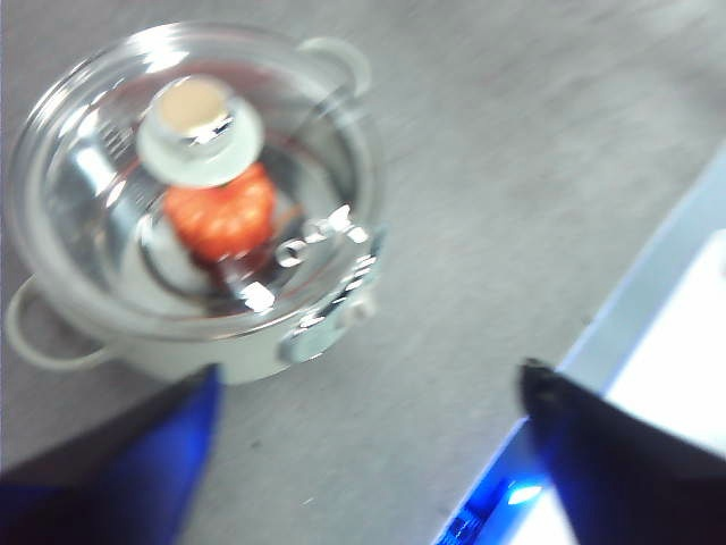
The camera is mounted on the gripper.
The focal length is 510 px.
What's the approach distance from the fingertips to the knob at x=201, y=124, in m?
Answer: ~0.192 m.
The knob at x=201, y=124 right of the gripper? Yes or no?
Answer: No.
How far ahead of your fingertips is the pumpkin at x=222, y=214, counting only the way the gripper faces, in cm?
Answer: ~26.2 cm.
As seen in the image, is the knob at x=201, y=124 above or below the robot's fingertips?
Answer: Above.
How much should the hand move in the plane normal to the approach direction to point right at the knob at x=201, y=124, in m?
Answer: Left 0.097 m and up 0.048 m.
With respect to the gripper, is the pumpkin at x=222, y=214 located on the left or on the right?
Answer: Left.
